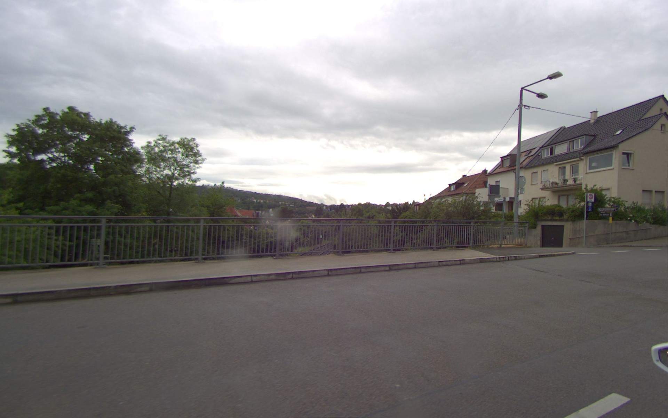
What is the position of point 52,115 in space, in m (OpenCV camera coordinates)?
(-18.00, -5.86, 21.73)

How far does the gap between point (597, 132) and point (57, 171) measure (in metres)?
45.4

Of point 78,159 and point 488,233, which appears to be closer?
point 488,233

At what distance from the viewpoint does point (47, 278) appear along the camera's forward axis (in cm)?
689

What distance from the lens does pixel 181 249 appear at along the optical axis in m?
36.8

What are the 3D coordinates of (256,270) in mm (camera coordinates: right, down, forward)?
(-1910, 1366, 8224)

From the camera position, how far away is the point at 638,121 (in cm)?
3010

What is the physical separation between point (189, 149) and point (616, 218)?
1408 inches

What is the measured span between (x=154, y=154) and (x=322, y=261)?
87.1 ft

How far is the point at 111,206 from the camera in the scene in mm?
21529

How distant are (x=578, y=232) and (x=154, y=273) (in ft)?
98.3

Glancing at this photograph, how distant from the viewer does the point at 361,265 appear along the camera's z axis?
9500mm

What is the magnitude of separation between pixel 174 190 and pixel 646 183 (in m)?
41.0

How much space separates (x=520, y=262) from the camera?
11.6 m

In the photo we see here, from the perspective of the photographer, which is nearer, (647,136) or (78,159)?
(78,159)

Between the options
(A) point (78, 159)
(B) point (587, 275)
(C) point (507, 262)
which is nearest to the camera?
(B) point (587, 275)

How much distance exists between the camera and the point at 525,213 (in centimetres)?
3121

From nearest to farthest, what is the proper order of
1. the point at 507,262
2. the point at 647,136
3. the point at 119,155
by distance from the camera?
1. the point at 507,262
2. the point at 119,155
3. the point at 647,136

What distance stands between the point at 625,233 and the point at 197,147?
36.0m

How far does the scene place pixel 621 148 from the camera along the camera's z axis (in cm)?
2840

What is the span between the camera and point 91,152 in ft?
70.0

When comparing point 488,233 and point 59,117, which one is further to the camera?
point 59,117

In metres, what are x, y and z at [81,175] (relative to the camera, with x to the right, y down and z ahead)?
(-15.88, -2.14, 21.33)
